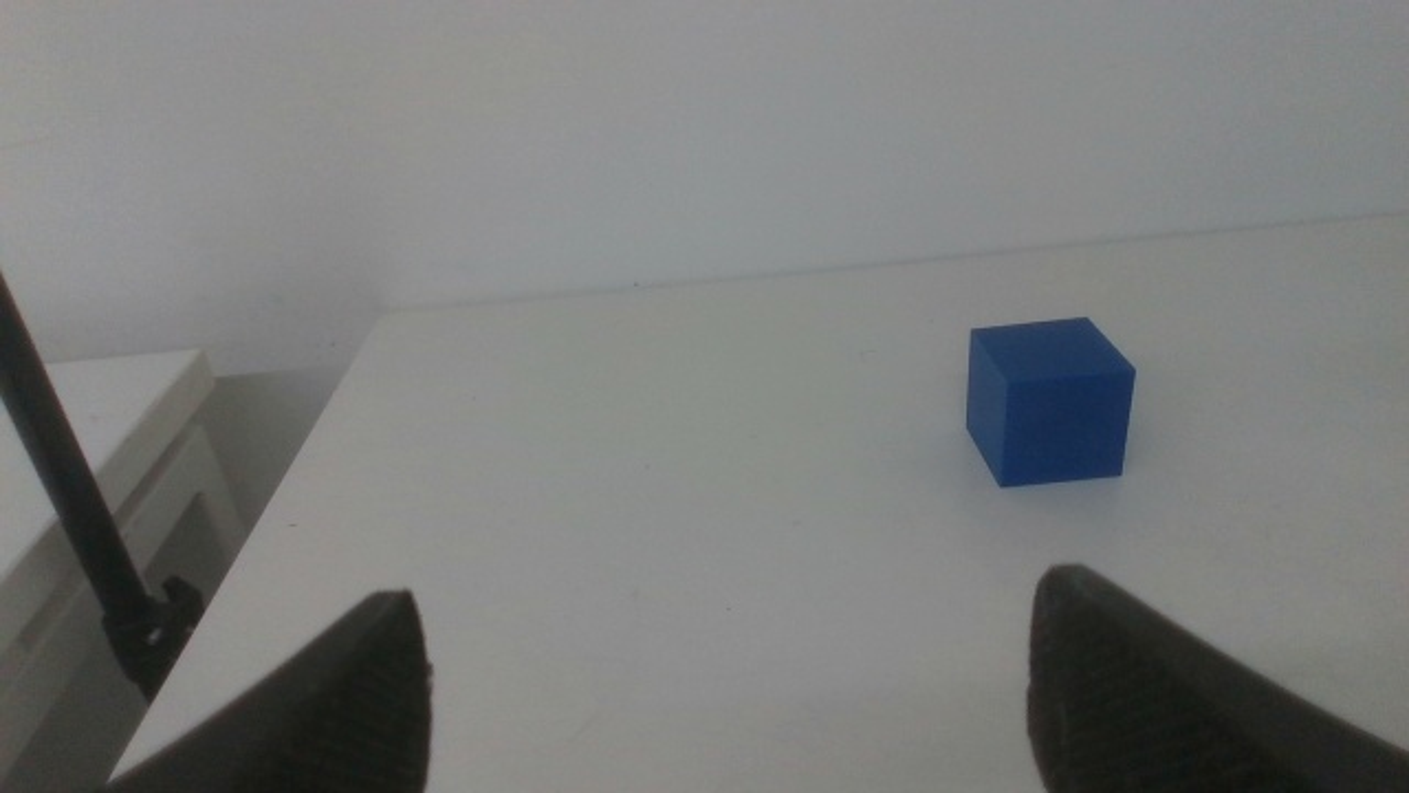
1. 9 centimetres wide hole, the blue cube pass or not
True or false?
True
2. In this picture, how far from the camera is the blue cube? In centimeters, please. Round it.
38
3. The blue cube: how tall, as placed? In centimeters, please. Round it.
5
